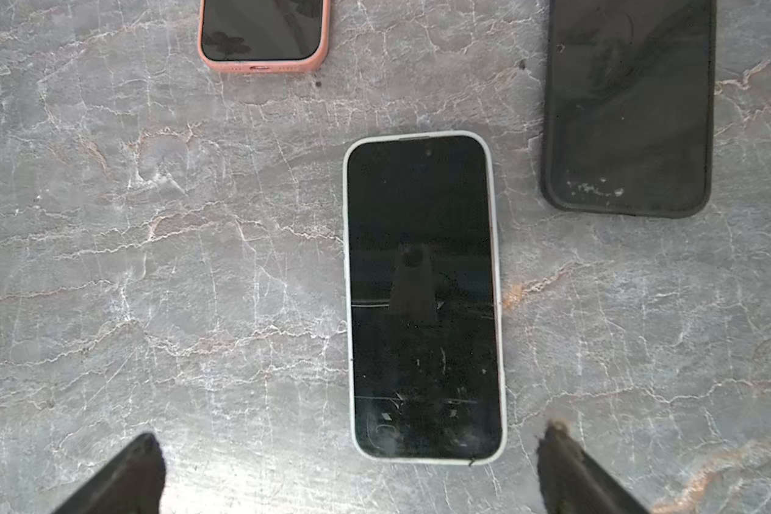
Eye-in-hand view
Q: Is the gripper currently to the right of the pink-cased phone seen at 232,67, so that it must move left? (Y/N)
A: Y.
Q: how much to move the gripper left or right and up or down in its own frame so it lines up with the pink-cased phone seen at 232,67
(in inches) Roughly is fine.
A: left: 2 and up: 2
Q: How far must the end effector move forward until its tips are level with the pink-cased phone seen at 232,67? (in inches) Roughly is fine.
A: 7
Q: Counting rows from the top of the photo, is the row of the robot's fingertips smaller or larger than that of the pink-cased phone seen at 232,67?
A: Larger.
